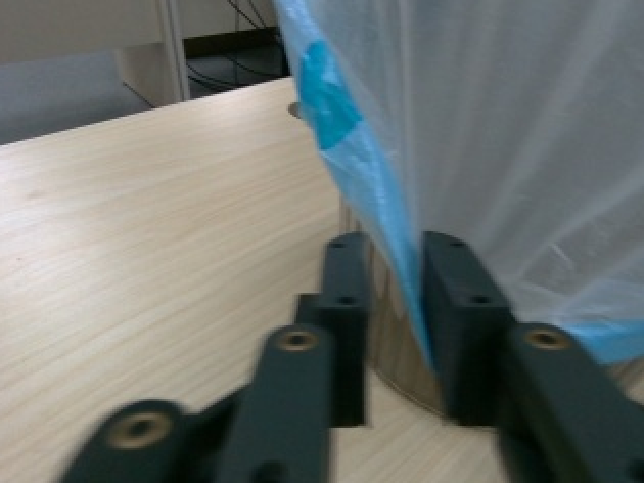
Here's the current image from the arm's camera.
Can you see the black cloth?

Nope.

What's the length of the vector from the spot at (x=115, y=377) to the spot at (x=164, y=19), in centimetres?

155.9

